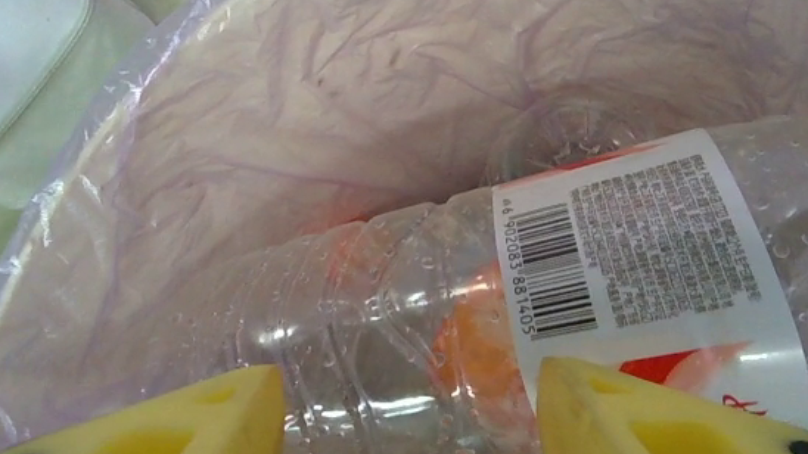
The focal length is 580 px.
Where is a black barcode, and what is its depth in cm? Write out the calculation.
Location: (553, 273)
Opposite edges: (541, 208), (564, 334)
Size in pixels = √((564 - 541)² + (334 - 208)²) = 128 px
True size ≈ 2.7 cm
Depth = focal length · true size / size in pixels = 580 · 2.7 / 128 = 12.2 cm
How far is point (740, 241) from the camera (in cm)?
10.4
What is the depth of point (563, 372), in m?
0.083
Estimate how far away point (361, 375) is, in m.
0.131
